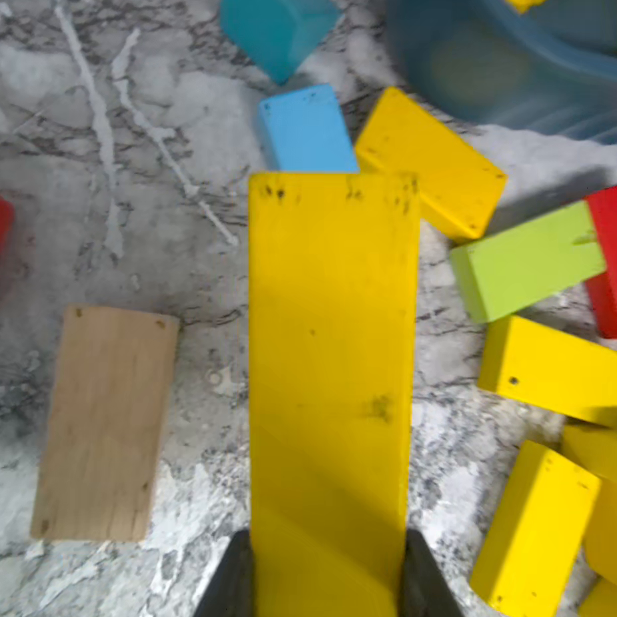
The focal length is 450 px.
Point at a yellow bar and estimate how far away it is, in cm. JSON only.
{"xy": [331, 226], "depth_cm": 6.9}
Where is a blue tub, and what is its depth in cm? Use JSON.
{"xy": [482, 59], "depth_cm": 13.3}
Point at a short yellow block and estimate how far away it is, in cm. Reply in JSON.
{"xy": [526, 556], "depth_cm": 16.8}
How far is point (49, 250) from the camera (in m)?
0.15
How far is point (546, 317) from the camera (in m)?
0.19
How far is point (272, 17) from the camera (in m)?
0.14
